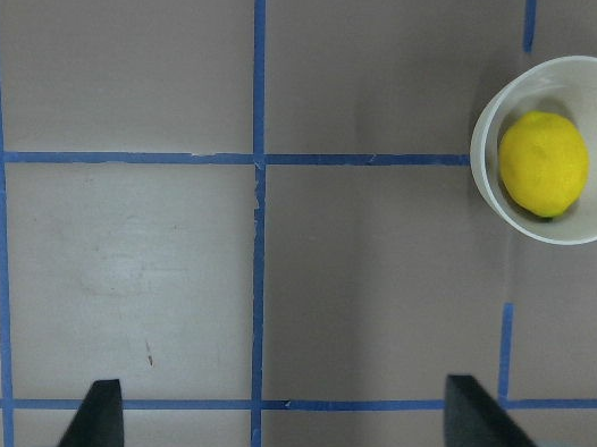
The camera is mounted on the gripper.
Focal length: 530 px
Q: Is a small leftward camera yaw a good way to centre the lemon near (543,149)?
[A] yes
[B] no
A: B
Q: Moving the lemon near (543,149) away from the photo's centre by pulling: which side is the puller on, left or right?
[A] right
[B] left
A: A
Q: If a printed copy of the photo were rotated by 180 degrees twice, where would the bowl near (562,86) be, right or left?
[A] right
[B] left
A: A
